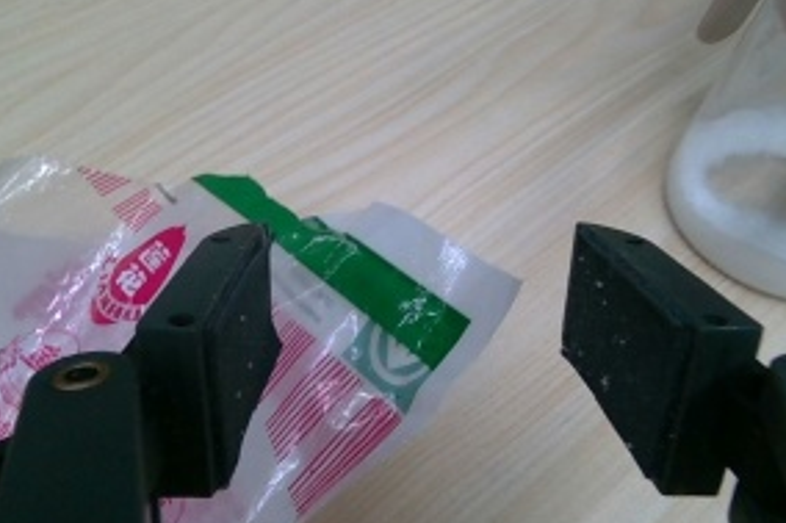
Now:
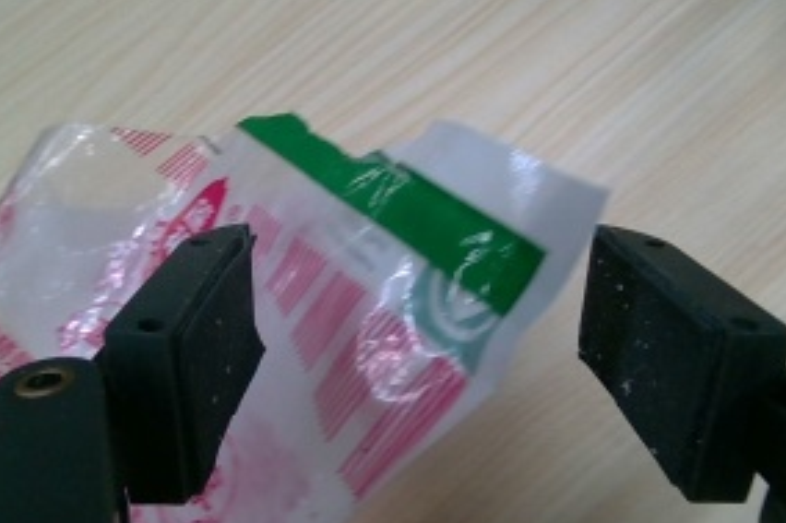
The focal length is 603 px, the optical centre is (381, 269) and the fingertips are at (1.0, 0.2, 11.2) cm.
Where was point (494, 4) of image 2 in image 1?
[410, 98]
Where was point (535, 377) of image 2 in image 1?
[430, 423]
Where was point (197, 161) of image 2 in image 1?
[151, 206]
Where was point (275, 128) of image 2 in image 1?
[232, 188]
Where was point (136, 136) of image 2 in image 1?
[100, 177]
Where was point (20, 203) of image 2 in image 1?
out of view
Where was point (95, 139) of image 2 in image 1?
[60, 174]
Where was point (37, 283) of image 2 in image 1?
out of view
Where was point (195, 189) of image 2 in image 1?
[148, 232]
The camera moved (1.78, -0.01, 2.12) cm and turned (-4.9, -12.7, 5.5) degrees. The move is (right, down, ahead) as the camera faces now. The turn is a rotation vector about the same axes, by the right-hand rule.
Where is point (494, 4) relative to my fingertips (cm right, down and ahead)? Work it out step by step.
Match in image 1: (410, 98)
Lens distortion: small
With the camera's turn undone = (410, 98) rotated by (4.9, 12.7, -5.5) degrees = (530, 25)
Shift in x = 530 - 494 = 36 px
Pixels from centre = 530 - 381 = 149 px
Depth = (focal length * move right - pixels from centre * move ahead) / shift = (603 * 1.78 - 149 * 2.12) / 36 = (1073.34 - 315.88) / 36 = 757.46 / 36 = 21.0 cm
Right of the camera = (x - centre x) * depth / focal length = (494 - 381) * 21.0 / 603 = 3.9 cm
Down from the camera = (y - centre y) * depth / focal length = (4 - 269) * 21.0 / 603 = -9.2 cm
From the fingertips = (right, down, depth) - fingertips = (3.9, -9.2, 21.0) - (1.0, 0.2, 11.2) = (2.9, -9.4, 9.8) cm
Would closing now pinch that exact spot? no
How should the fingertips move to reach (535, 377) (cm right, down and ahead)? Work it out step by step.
Match in image 1: (430, 423)
Lens distortion: small
With the camera's turn undone = (430, 423) rotated by (4.9, 12.7, -5.5) degrees = (580, 363)
Shift in x = 580 - 535 = 45 px
Pixels from centre = 580 - 381 = 199 px
Depth = (focal length * move right - pixels from centre * move ahead) / shift = (603 * 1.78 - 199 * 2.12) / 45 = (1073.34 - 421.88) / 45 = 651.46 / 45 = 14.5 cm
Right of the camera = (x - centre x) * depth / focal length = (535 - 381) * 14.5 / 603 = 3.7 cm
Down from the camera = (y - centre y) * depth / focal length = (377 - 269) * 14.5 / 603 = 2.6 cm
From the fingertips = (right, down, depth) - fingertips = (3.7, 2.6, 14.5) - (1.0, 0.2, 11.2) = (2.7, 2.4, 3.3) cm
Would closing now pinch that exact spot? no
